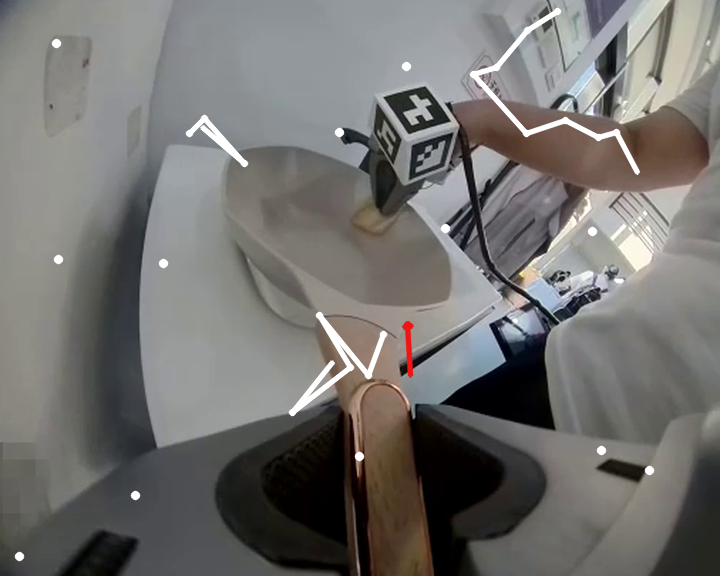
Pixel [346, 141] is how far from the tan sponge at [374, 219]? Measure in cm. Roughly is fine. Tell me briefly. I get 16 cm.
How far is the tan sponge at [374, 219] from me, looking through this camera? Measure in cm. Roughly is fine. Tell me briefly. The camera is 34 cm from the tan sponge at [374, 219].
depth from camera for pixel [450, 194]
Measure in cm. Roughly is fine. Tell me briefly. Close to 71 cm.
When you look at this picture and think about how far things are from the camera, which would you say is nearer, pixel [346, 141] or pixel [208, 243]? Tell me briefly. pixel [208, 243]
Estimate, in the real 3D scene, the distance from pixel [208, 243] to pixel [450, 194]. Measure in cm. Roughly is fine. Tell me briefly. I get 76 cm.
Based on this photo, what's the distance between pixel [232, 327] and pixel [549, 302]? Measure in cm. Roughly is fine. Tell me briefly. About 318 cm apart.
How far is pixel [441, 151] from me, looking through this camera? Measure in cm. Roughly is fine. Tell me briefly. Around 21 cm.
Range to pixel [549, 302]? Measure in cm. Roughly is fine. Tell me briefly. 214 cm.
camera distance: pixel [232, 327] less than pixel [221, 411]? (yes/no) No.
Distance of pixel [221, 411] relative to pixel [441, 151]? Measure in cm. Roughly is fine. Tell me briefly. approx 31 cm
